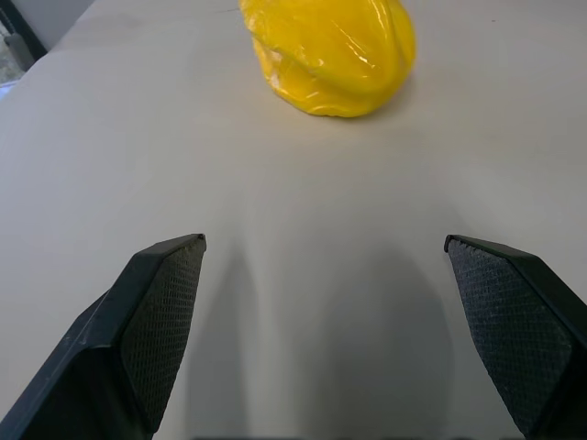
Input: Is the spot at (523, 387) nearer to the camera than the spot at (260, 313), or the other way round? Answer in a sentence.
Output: Looking at the spot at (260, 313) and the spot at (523, 387), the camera sits closer to the spot at (523, 387).
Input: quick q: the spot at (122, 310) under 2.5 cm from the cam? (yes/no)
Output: no
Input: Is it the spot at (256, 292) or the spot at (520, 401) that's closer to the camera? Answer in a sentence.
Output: The nearer to the camera, of the spot at (256, 292) and the spot at (520, 401), is the spot at (520, 401).
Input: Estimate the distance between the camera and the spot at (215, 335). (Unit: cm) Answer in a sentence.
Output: Measured from the camera, the spot at (215, 335) is 10.9 cm away.
